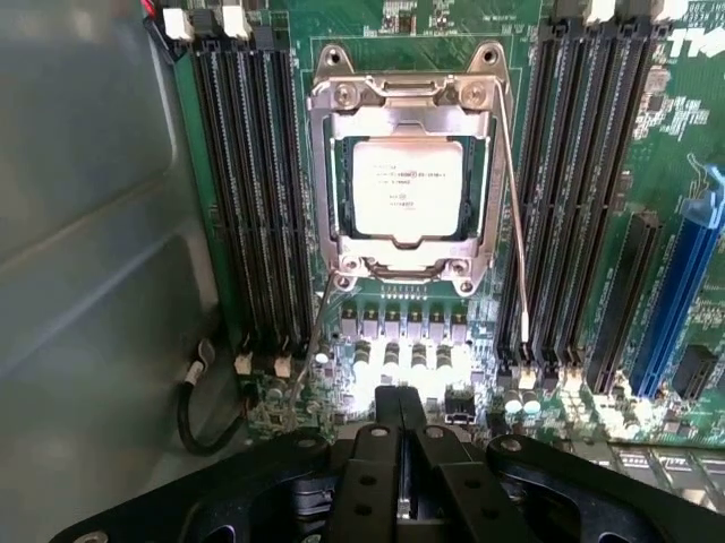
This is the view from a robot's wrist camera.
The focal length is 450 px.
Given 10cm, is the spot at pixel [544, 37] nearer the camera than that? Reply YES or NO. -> NO
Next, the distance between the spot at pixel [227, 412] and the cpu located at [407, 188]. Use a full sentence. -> As the crow flies, the spot at pixel [227, 412] to the cpu located at [407, 188] is 15.5cm.
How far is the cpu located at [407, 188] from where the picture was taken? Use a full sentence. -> The depth of the cpu located at [407, 188] is 17.8cm.
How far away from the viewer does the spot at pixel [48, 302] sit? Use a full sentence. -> The spot at pixel [48, 302] is at a depth of 12.2cm.
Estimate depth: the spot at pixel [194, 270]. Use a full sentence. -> The spot at pixel [194, 270] sits 20.8cm from the camera.
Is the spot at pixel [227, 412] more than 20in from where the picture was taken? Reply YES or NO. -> NO
